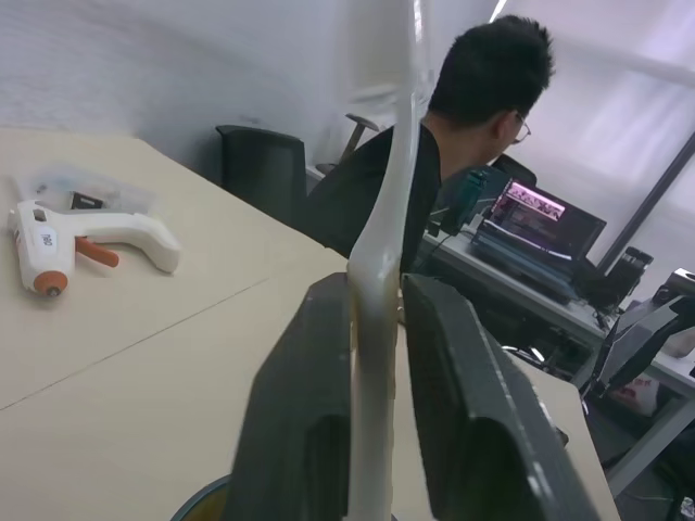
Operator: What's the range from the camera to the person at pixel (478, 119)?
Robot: Its depth is about 81.6 cm.
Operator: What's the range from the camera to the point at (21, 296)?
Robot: Its depth is about 34.4 cm.
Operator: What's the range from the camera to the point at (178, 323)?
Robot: Its depth is about 40.0 cm.
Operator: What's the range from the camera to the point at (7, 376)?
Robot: Its depth is about 28.4 cm.
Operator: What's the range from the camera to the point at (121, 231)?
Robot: Its depth is about 45.7 cm.
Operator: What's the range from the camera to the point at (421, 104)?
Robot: Its depth is about 12.5 cm.
